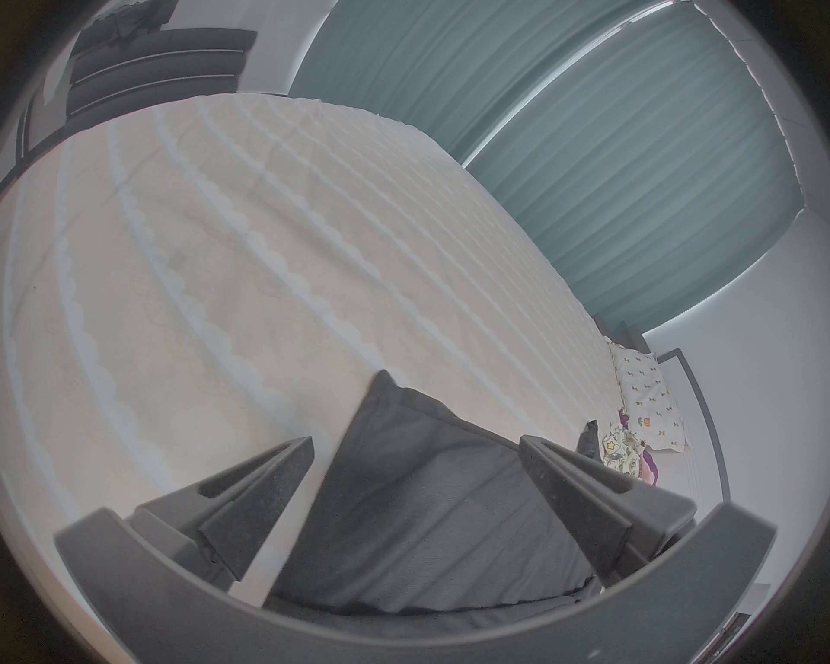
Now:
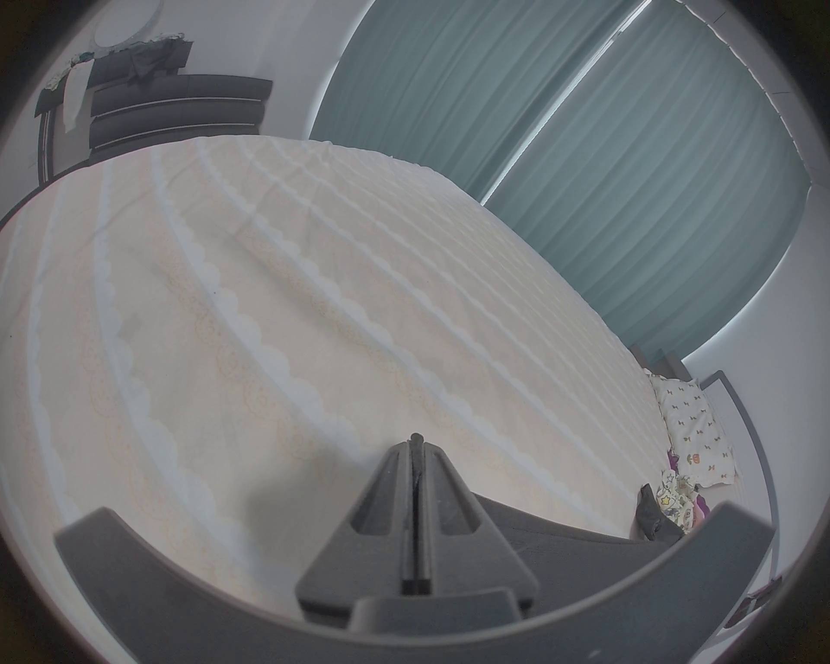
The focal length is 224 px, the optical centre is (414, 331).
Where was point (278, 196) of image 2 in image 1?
[280, 155]
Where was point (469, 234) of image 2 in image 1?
[447, 195]
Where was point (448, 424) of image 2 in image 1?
[421, 336]
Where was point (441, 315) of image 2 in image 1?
[418, 261]
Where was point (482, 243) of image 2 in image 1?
[458, 205]
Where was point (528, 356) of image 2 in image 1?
[488, 301]
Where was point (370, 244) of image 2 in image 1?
[361, 200]
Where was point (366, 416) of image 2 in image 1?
[364, 323]
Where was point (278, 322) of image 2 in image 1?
[298, 257]
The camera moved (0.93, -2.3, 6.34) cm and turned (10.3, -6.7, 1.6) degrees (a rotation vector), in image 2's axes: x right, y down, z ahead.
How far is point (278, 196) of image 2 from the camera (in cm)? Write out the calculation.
In image 1: (280, 155)
Lens distortion: too large to triangulate
Depth by eye ≈ 22.4 cm
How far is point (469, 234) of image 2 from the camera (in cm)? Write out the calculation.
In image 1: (447, 195)
Lens distortion: too large to triangulate
Depth by eye ≈ 48.7 cm
